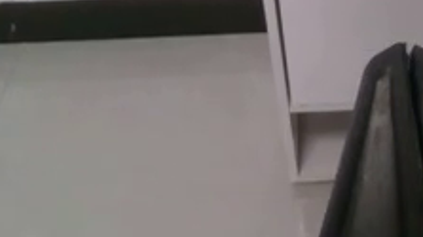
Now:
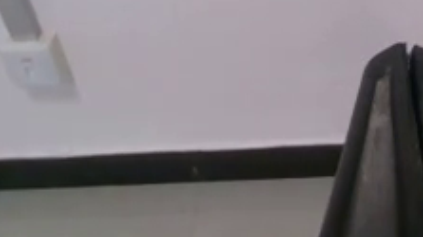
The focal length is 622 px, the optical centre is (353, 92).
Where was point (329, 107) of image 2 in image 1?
out of view
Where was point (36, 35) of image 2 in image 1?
out of view
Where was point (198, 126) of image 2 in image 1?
out of view
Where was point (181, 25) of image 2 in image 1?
out of view
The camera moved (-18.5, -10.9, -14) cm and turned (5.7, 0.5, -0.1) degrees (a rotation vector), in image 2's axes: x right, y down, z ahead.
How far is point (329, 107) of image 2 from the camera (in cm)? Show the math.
Match in image 1: out of view, so can't triangulate
Depth by eye ~ 79.6 cm
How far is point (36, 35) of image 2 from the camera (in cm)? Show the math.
Match in image 1: out of view, so can't triangulate
Depth by eye ~ 69.5 cm
